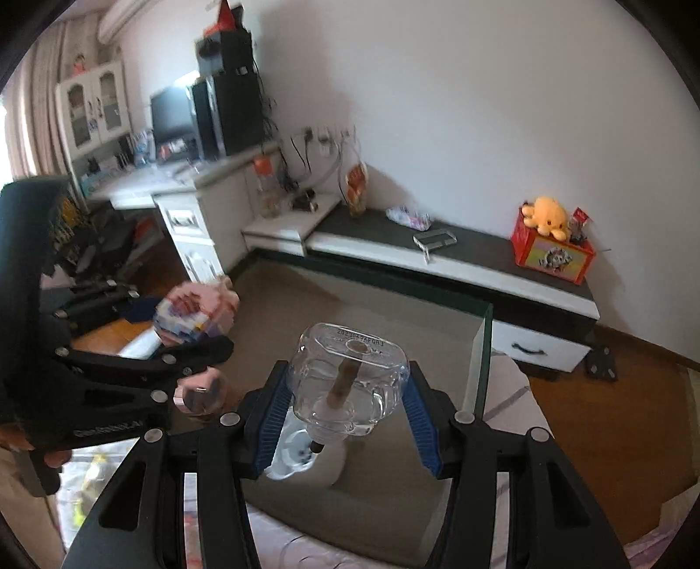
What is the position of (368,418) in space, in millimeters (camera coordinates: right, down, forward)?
(10, 48, 101)

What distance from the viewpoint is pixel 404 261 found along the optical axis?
0.88 metres

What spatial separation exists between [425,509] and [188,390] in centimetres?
20.1

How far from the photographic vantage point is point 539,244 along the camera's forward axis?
30.14 inches

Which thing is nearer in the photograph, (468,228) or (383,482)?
(383,482)

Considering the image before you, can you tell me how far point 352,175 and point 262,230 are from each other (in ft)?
1.38

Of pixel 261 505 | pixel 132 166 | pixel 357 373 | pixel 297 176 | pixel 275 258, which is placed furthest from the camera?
pixel 132 166

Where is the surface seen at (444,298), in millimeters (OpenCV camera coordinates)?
(98, -1, 252)

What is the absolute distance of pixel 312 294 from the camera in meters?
0.32

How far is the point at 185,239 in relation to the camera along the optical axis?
3.160 feet

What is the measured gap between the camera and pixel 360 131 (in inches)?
37.36

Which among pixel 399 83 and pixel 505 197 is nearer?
pixel 399 83

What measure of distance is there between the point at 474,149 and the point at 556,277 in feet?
1.93

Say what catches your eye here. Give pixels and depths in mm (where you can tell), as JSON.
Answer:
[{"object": "box", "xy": [477, 368], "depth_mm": 210}, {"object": "clear glass bottle", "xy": [350, 377]}]

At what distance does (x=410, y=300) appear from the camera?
26.9cm

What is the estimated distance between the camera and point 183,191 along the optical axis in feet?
2.55

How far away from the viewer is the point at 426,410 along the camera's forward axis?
82mm

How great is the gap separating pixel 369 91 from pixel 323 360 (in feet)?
3.61
